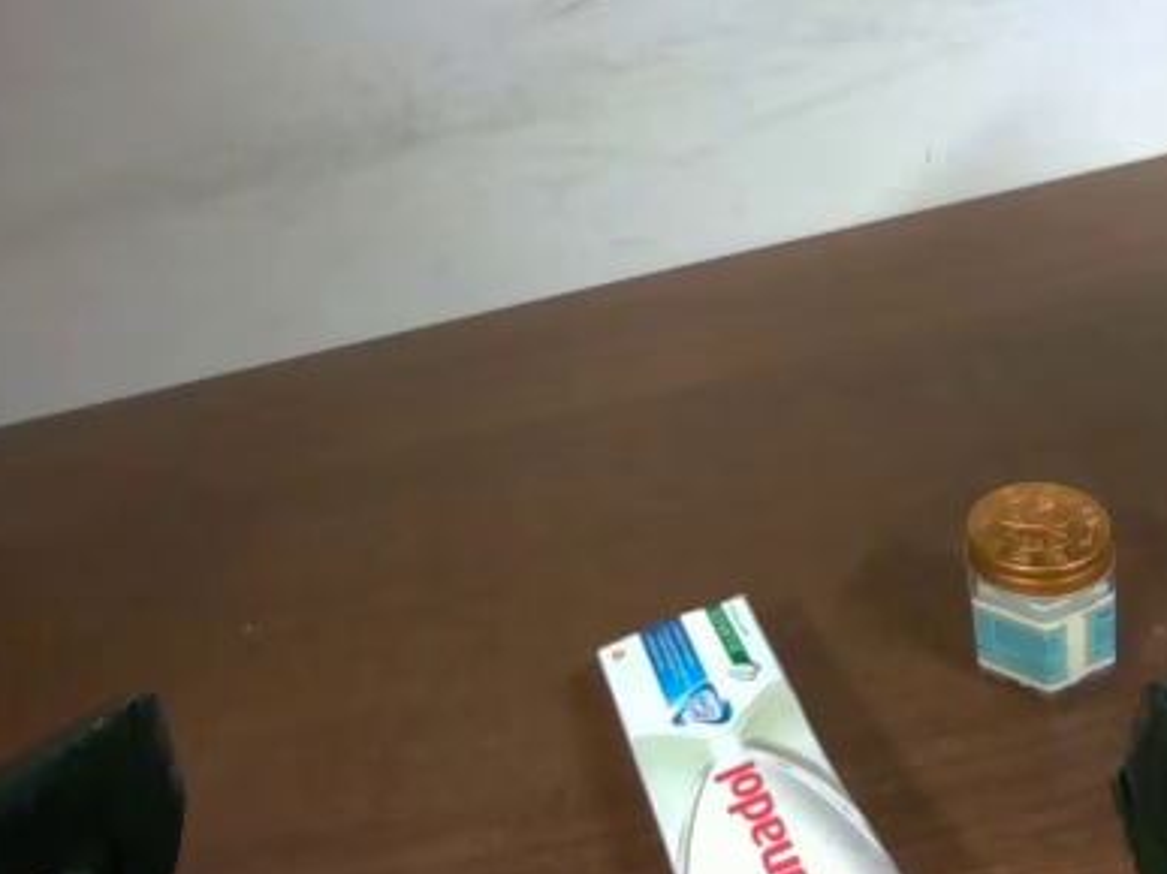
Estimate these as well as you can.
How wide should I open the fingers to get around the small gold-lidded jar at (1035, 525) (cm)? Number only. 3.9
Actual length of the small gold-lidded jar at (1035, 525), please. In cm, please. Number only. 5.9
